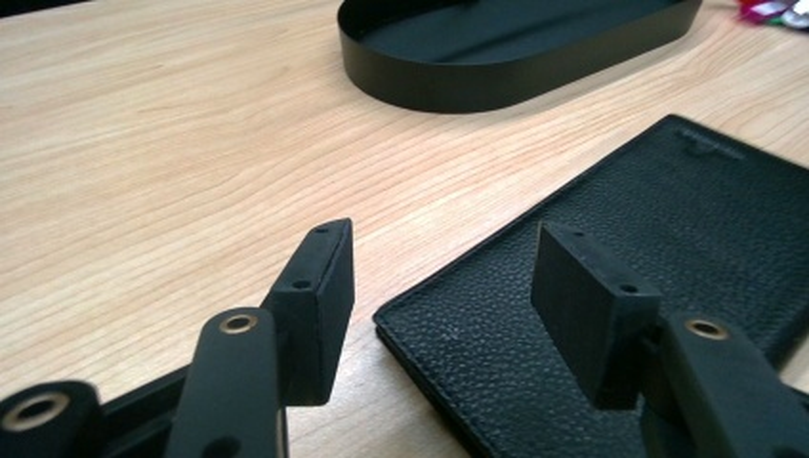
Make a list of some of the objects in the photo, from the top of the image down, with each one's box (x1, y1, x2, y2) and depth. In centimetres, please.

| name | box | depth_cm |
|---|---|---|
| black oval tray | [338, 0, 700, 113] | 29.2 |
| black leather wallet | [374, 116, 809, 456] | 16.9 |

